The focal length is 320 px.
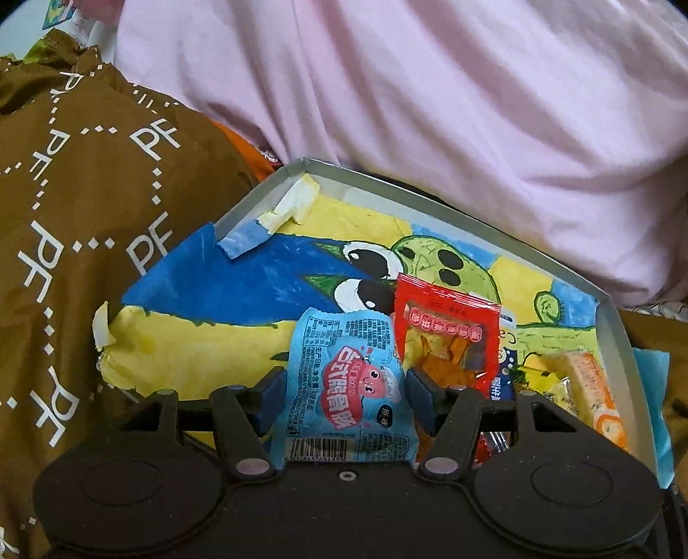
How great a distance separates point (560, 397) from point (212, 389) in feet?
0.698

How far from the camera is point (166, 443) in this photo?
2.39 inches

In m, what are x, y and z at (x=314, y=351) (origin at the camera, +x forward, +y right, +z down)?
(0.150, -0.015, 0.026)

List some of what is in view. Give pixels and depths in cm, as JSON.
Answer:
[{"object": "light blue snack packet", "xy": [345, 382], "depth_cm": 13.6}, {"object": "orange-and-white wrapped bar", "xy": [597, 390], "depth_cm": 16.8}, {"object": "pink cloth", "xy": [430, 107], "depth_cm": 22.2}, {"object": "shallow box", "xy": [471, 222], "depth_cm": 27.2}, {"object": "red packet", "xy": [446, 335], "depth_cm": 20.1}]

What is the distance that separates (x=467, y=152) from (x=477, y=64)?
0.301 feet

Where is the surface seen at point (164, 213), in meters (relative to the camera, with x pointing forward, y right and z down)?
(0.148, -0.097, -0.044)

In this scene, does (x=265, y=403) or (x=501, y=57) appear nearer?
(x=265, y=403)

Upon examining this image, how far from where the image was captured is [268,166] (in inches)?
9.88

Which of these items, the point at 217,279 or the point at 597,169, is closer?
the point at 217,279

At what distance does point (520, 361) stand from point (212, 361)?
0.208 metres

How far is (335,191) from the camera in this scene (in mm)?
288

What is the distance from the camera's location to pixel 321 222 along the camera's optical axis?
26.9 cm

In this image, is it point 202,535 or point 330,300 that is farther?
point 330,300

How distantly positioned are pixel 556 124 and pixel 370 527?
12.82 inches

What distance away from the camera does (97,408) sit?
0.116 m

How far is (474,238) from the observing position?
0.921 ft

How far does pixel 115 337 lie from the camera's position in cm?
11.9

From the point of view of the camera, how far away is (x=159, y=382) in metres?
0.126
